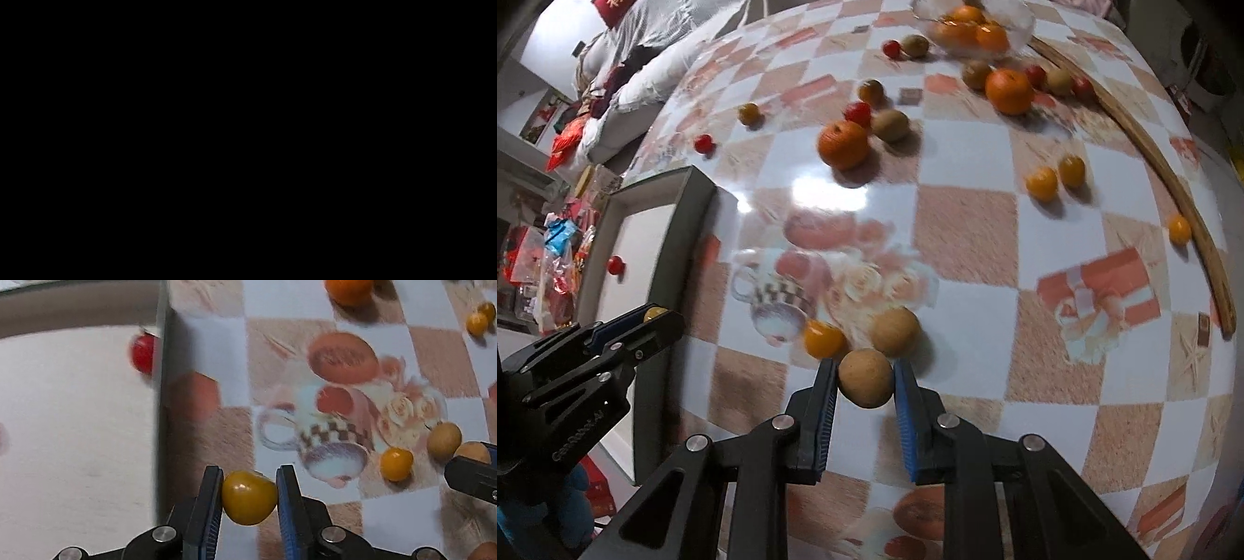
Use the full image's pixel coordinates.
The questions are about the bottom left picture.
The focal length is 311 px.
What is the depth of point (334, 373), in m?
0.204
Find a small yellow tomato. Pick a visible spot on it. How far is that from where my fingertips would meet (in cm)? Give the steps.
Where the fingertips would meet: pixel (249, 475), depth ≈ 13.1 cm
Small yellow tomato: pixel (249, 497), depth ≈ 10.8 cm
Forward = object depth - fingertip depth = 10.8 - 13.1 = -2.3 cm
Right of the fingertips ≈ 0.0 cm
Down from the fingertips ≈ 0.2 cm
Distance = √(forward² + right² + down²) = √((-2.3)² + 0.0² + 0.2²) = 2.3 cm
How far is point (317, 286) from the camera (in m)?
0.228
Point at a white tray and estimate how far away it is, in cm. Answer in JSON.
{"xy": [44, 453], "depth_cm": 16.1}
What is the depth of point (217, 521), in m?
0.099
